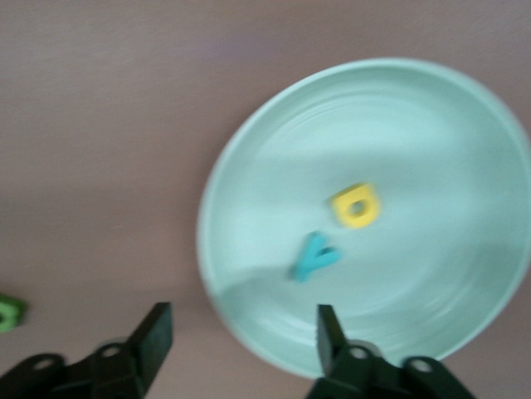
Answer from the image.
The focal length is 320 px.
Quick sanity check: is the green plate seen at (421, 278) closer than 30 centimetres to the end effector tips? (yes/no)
yes
